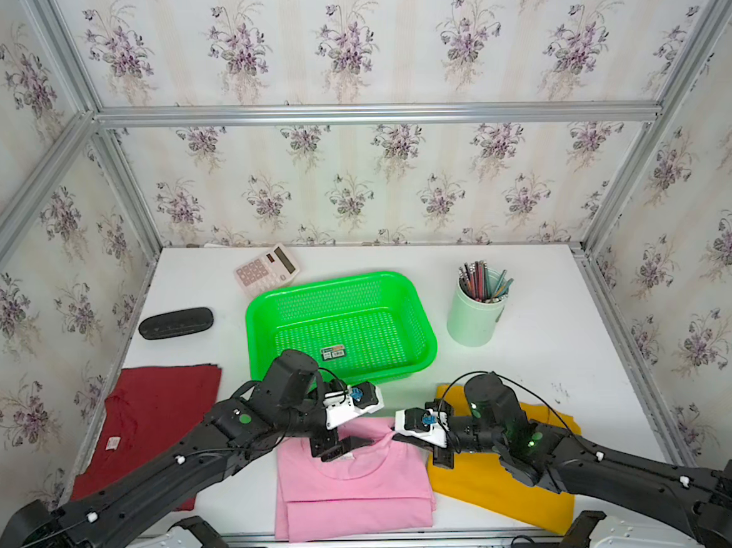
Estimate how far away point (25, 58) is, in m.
0.793
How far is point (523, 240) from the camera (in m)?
1.270
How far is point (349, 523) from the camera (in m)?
0.781
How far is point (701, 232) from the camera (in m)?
0.902
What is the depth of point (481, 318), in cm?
98.0
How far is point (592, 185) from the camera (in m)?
1.141
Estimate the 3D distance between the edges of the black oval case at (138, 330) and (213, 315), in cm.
16.6
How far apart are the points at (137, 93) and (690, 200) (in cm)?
115.8
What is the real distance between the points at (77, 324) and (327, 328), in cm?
52.2
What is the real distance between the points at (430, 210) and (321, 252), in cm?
31.0
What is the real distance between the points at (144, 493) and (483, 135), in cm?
95.0
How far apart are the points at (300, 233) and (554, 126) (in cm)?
67.2
